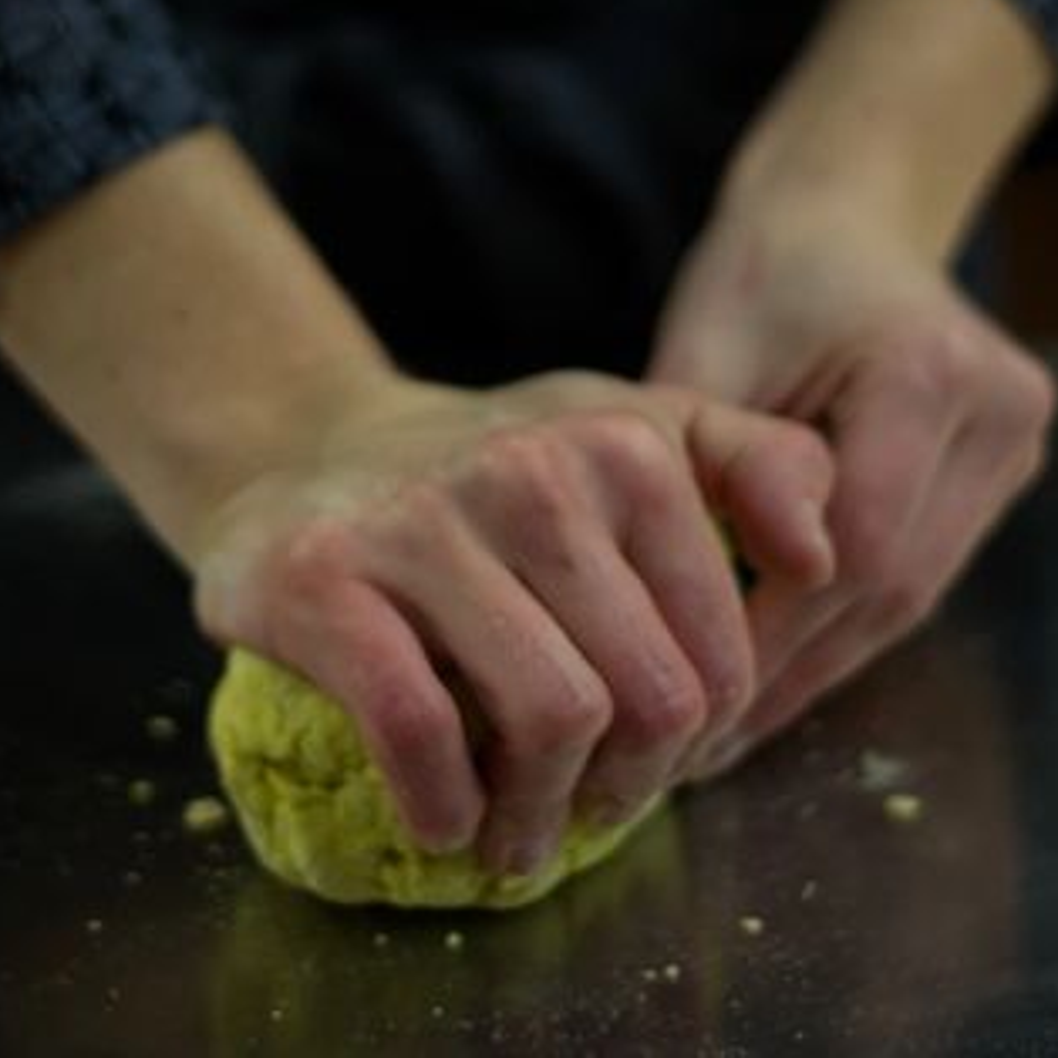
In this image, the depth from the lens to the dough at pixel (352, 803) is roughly 37 in.
